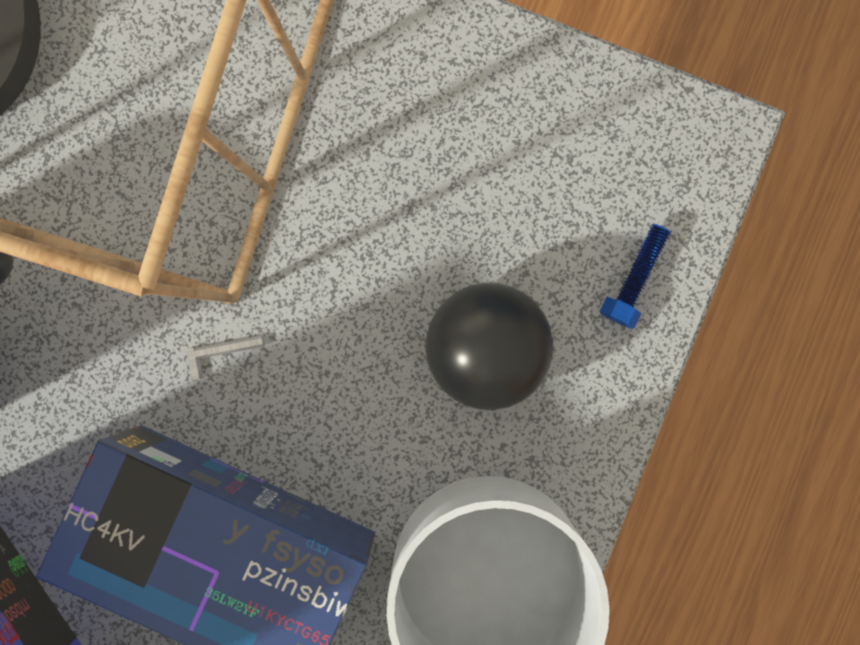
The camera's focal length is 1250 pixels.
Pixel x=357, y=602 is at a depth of 586 mm.
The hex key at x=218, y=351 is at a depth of 581 mm.
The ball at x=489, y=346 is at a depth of 529 mm.
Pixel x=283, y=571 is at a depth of 507 mm.
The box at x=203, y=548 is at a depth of 507 mm.
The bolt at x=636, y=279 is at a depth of 574 mm.
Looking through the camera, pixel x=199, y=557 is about 507 mm away.
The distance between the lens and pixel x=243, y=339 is 583 mm.
